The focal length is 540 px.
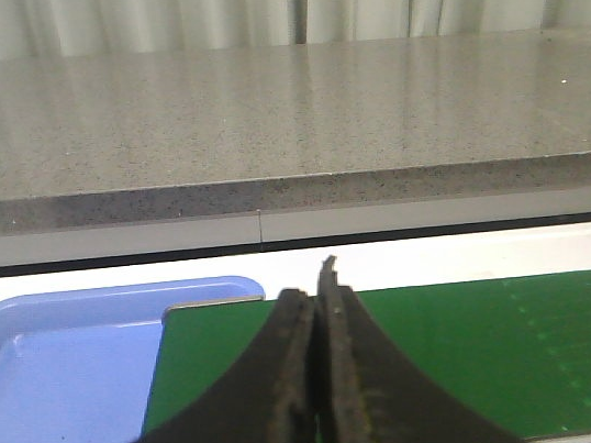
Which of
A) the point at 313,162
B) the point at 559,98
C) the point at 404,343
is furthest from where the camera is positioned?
the point at 559,98

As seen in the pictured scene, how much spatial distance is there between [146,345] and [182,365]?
0.420ft

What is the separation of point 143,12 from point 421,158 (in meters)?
0.748

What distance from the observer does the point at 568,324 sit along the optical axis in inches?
15.40

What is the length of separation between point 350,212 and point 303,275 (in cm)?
9.3

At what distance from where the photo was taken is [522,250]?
59.9cm

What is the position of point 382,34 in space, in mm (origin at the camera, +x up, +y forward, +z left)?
(403, 1144, -189)

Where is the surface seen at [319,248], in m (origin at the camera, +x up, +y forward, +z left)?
(-0.032, 0.623, -0.027)

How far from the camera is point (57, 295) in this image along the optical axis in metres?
0.525

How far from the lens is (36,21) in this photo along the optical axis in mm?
1100

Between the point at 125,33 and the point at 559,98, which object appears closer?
the point at 559,98

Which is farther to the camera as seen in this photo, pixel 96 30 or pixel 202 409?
pixel 96 30

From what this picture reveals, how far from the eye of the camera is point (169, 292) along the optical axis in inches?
20.55

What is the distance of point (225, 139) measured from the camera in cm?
68.2

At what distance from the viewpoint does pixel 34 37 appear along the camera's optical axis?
1.117m

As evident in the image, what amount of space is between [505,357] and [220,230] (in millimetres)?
346

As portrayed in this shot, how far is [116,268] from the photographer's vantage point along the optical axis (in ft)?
2.014

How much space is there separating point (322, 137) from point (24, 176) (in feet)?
1.124

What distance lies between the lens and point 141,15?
3.571 ft

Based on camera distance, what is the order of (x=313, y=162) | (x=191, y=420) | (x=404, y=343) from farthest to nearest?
(x=313, y=162) → (x=404, y=343) → (x=191, y=420)

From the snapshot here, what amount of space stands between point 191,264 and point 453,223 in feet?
1.006

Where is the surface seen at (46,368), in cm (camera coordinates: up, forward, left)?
(-12.7, 48.5, 21.5)

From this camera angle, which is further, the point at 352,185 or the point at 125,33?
the point at 125,33
